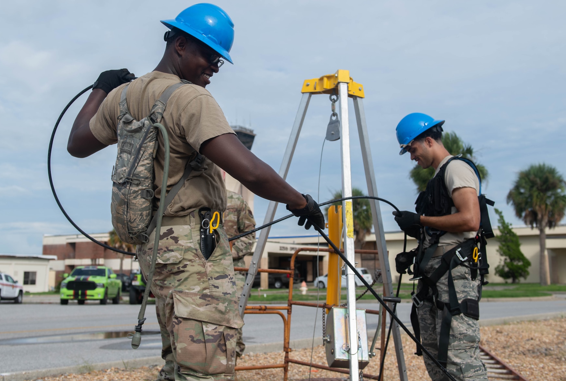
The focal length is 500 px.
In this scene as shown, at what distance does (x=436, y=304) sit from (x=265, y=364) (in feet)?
9.77

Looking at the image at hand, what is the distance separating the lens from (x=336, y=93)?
354 centimetres

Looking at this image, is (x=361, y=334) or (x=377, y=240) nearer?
(x=361, y=334)

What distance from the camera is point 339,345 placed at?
2734 mm

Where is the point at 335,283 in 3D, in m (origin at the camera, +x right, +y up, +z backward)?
(0.39, -0.69, -3.66)

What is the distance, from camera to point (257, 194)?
2155mm

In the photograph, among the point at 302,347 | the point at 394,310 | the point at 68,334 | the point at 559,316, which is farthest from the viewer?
the point at 559,316

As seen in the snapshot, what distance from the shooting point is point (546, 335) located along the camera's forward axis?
8712 millimetres

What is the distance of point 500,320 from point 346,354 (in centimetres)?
926

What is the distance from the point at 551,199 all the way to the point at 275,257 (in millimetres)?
25983

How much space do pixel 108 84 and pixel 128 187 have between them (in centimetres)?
84

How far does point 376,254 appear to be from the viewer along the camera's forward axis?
390 centimetres

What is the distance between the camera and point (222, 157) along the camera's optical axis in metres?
2.00

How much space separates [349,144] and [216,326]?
1573 millimetres

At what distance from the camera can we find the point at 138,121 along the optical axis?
2182mm

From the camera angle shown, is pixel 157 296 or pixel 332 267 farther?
pixel 332 267

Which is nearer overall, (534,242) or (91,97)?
(91,97)

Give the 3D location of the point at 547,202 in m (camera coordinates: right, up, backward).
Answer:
(21.98, -1.00, -41.52)

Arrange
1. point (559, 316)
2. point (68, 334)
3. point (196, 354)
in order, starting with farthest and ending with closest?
point (559, 316), point (68, 334), point (196, 354)

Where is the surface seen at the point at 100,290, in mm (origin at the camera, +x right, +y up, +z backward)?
(-7442, -4063, -20047)

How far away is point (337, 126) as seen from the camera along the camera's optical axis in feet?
10.8

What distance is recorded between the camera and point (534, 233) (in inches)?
1800

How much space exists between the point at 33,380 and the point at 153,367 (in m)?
1.24
